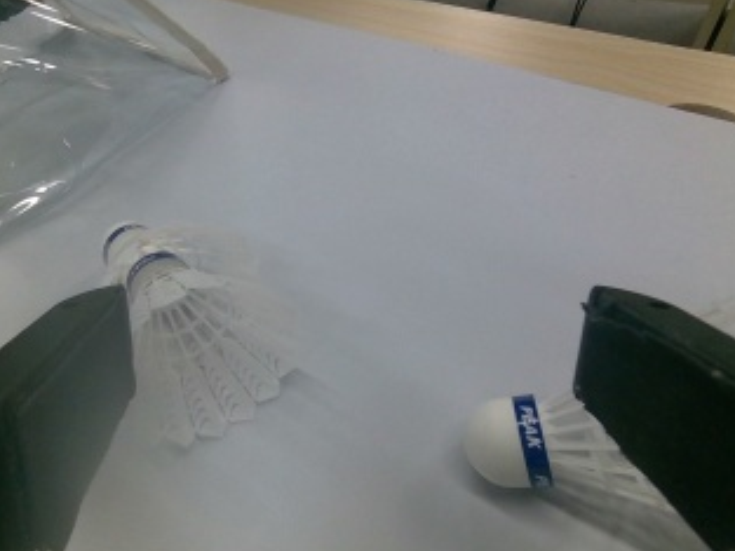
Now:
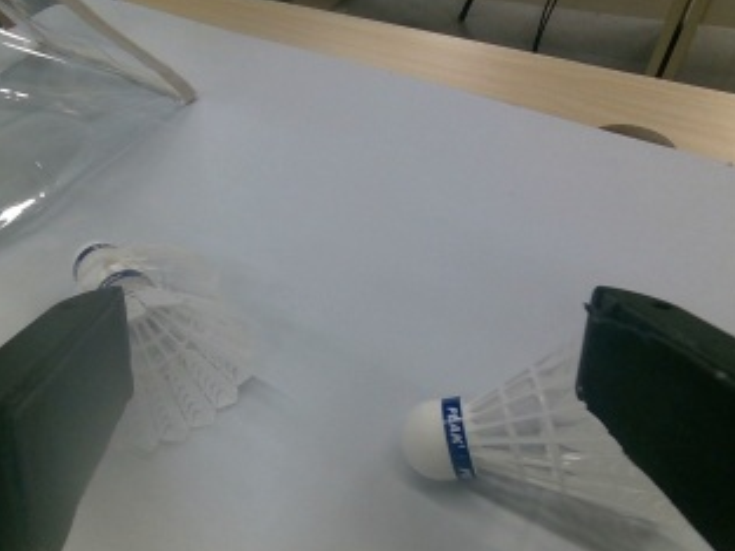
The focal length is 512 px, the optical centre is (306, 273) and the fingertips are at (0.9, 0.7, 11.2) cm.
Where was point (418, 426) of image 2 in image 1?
[485, 427]
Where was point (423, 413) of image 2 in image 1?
[491, 413]
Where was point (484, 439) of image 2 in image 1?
[562, 444]
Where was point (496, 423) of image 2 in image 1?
[576, 426]
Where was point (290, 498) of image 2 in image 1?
[338, 502]
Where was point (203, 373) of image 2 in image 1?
[241, 364]
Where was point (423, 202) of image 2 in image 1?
[472, 186]
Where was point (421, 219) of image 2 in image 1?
[470, 203]
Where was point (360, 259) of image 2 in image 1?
[406, 244]
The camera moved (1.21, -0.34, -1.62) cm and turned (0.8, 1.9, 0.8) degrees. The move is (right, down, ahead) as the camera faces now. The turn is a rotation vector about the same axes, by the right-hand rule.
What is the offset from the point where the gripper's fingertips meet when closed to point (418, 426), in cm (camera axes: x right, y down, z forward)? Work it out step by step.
Same point in image 1: (485, 427)
Lens distortion: small
Without the rotation = (485, 427) rotated by (-0.8, -1.9, -0.8) degrees = (469, 431)
Shift in x = 469 - 418 = 51 px
Pixels from centre = 469 - 306 = 163 px
Depth = (focal length * move right - pixels from centre * move ahead) / shift = (512 * 1.21 - 163 * (-1.62)) / 51 = (619.52 - (-264.06)) / 51 = 883.58 / 51 = 17.3 cm
Right of the camera = (x - centre x) * depth / focal length = (418 - 306) * 17.3 / 512 = 3.8 cm
Down from the camera = (y - centre y) * depth / focal length = (426 - 273) * 17.3 / 512 = 5.2 cm
Offset = (right, down, depth) - fingertips = (3.8, 5.2, 17.3) - (0.9, 0.7, 11.2) = (2.9, 4.5, 6.1) cm
Would the fingertips close on that exact spot? no
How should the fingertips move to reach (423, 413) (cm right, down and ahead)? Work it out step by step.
Same point in image 1: (491, 413)
Lens distortion: small
Without the rotation = (491, 413) rotated by (-0.8, -1.9, -0.8) degrees = (475, 417)
Shift in x = 475 - 423 = 52 px
Pixels from centre = 475 - 306 = 169 px
Depth = (focal length * move right - pixels from centre * move ahead) / shift = (512 * 1.21 - 169 * (-1.62)) / 52 = (619.52 - (-273.78)) / 52 = 893.3 / 52 = 17.2 cm
Right of the camera = (x - centre x) * depth / focal length = (423 - 306) * 17.2 / 512 = 3.9 cm
Down from the camera = (y - centre y) * depth / focal length = (413 - 273) * 17.2 / 512 = 4.7 cm
Offset = (right, down, depth) - fingertips = (3.9, 4.7, 17.2) - (0.9, 0.7, 11.2) = (3.0, 4.0, 6.0) cm
Would the fingertips close on that exact spot? no
